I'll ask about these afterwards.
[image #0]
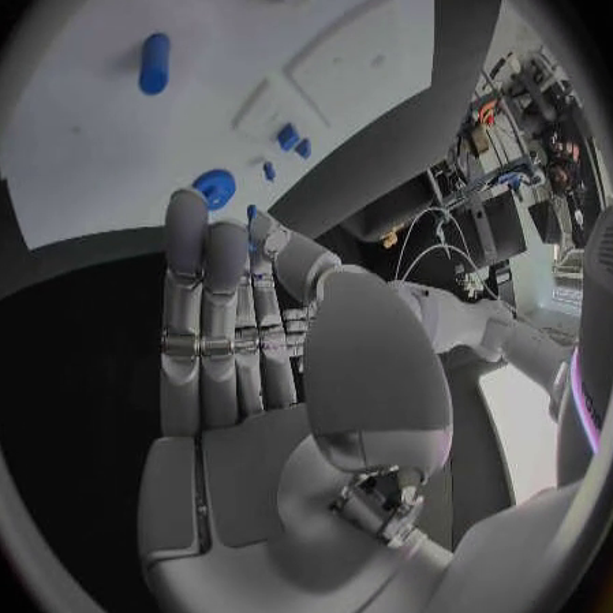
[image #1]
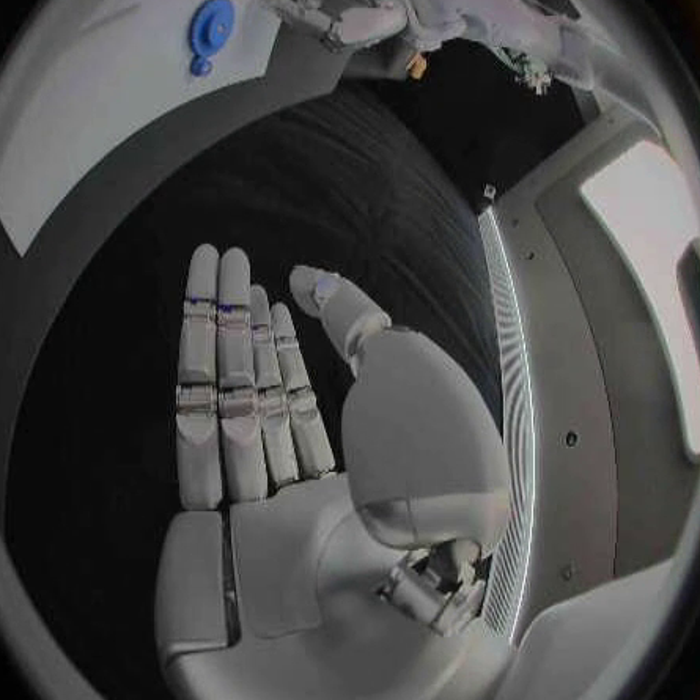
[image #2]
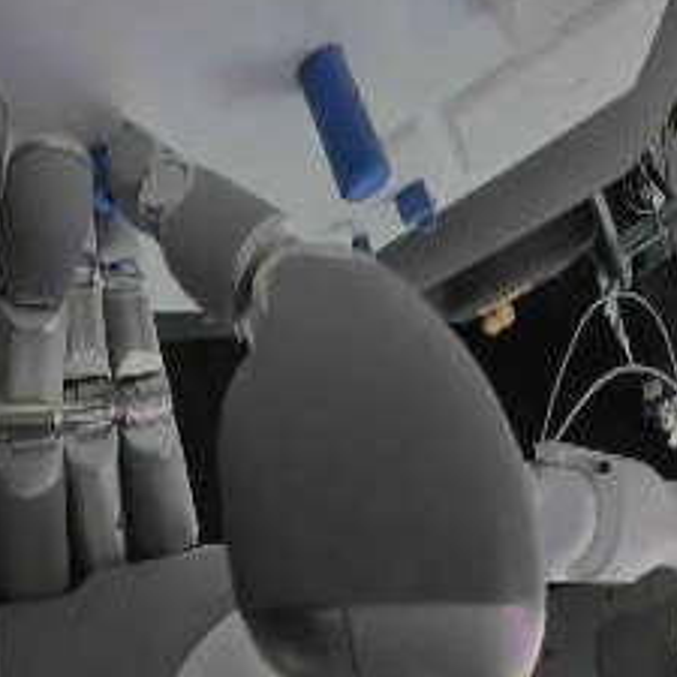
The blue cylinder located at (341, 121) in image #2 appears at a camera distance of 0.110m.
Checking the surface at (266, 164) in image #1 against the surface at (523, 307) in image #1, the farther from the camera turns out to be the surface at (523, 307) in image #1.
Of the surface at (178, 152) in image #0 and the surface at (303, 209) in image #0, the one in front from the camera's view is the surface at (178, 152) in image #0.
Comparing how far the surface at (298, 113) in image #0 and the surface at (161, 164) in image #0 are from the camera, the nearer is the surface at (161, 164) in image #0.
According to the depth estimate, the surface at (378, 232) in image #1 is 0.935m from the camera.
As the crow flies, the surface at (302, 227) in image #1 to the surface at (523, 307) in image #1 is 2.405m.
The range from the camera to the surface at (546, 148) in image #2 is 0.341m.
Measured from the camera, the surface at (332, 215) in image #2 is 0.267m away.
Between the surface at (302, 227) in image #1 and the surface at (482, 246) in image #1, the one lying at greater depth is the surface at (482, 246) in image #1.
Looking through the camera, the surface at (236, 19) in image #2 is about 0.090m away.
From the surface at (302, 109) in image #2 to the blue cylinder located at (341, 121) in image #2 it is 0.040m.
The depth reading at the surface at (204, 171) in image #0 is 0.177m.
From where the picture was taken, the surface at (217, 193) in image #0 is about 0.204m away.
